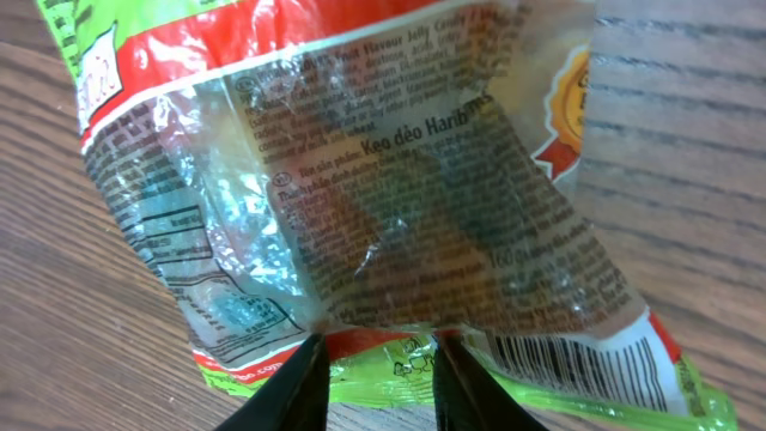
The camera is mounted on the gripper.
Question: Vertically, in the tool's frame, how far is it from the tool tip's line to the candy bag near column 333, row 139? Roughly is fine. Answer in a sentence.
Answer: To bring the jaws onto the candy bag vertically in the wrist view, the gripper should travel 54 millimeters up.

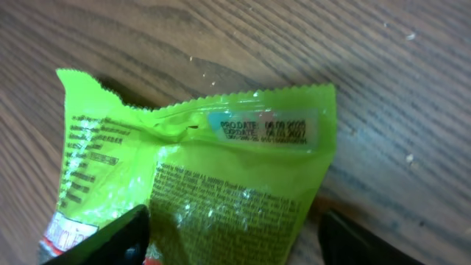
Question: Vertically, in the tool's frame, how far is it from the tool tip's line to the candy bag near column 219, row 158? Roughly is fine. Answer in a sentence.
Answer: To bring the jaws onto the candy bag vertically in the wrist view, the gripper should travel 19 millimeters up.

